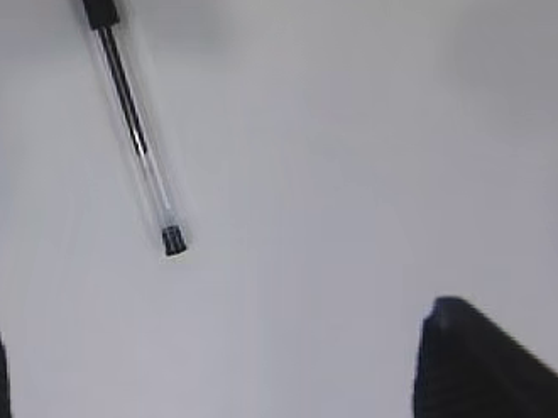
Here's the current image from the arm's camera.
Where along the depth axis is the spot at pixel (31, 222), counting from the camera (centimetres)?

28.4 centimetres

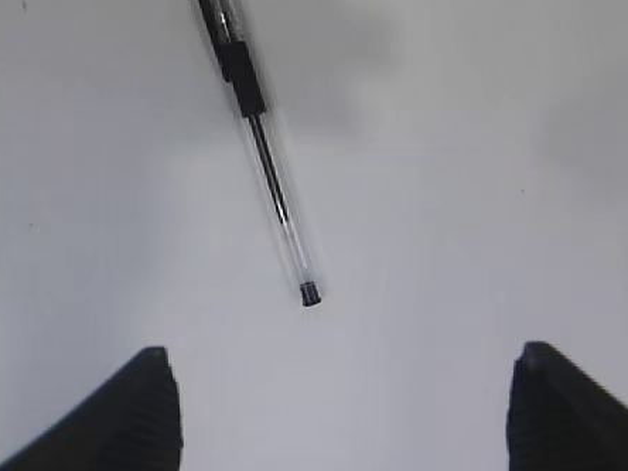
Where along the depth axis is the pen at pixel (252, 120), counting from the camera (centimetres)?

28.6 centimetres

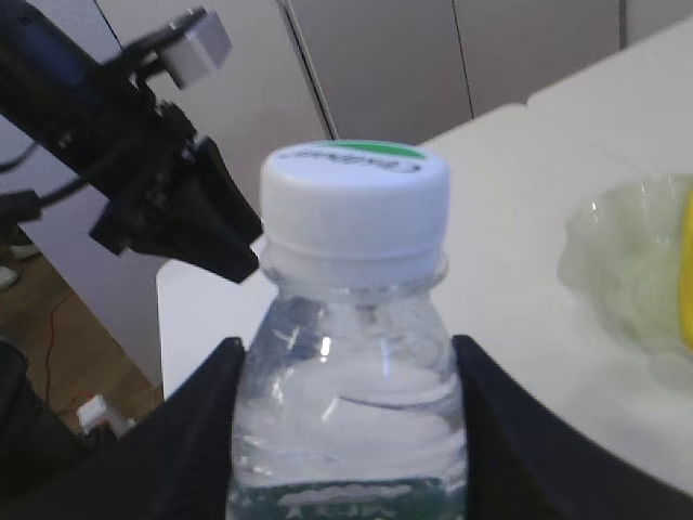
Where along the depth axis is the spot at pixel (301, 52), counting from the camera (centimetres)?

123.3 centimetres

